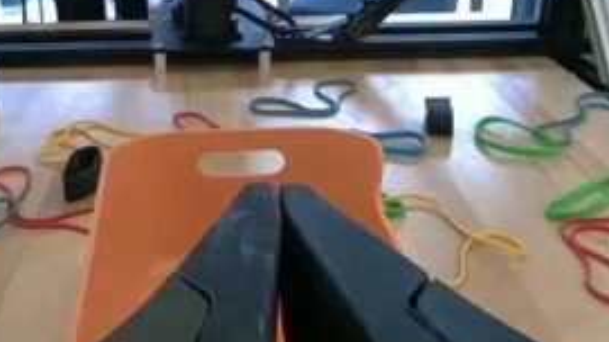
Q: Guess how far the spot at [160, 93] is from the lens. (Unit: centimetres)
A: 66.3 cm
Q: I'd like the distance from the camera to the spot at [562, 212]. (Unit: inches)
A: 19.5 in
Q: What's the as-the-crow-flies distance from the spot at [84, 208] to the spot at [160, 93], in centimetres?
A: 21.5 cm
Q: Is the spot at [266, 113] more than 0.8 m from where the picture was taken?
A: nope
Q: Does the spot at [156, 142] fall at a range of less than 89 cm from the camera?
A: yep
